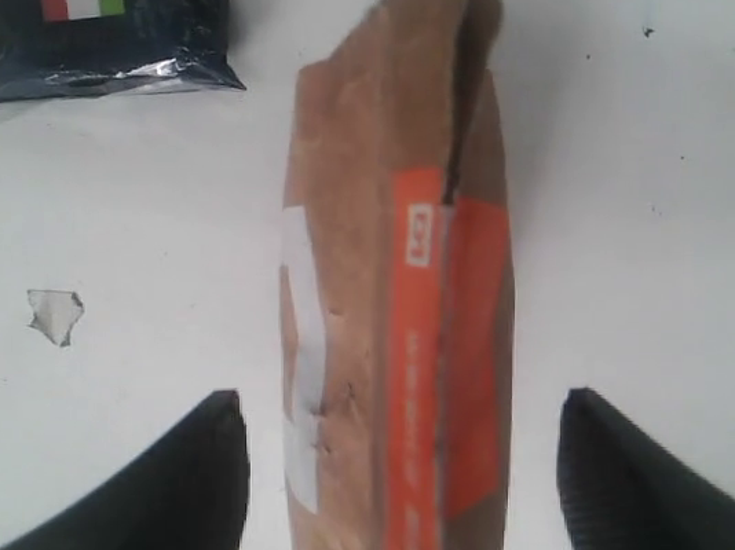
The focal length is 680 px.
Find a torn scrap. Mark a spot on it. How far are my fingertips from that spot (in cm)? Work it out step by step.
Where the fingertips would meet: at (403, 438), depth: about 12.0 cm
Torn scrap: at (58, 310), depth: about 26.7 cm
Forward = object depth - fingertip depth = 26.7 - 12.0 = 14.7 cm
Right of the fingertips: about -13.3 cm
Down from the fingertips: about -1.2 cm
Total distance = sqrt(forward^2 + right^2 + down^2) = sqrt(14.7^2 + (-13.3)^2 + (-1.2)^2) = 19.9 cm
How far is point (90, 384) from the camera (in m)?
0.266
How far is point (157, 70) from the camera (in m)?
0.246
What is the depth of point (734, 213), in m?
0.255
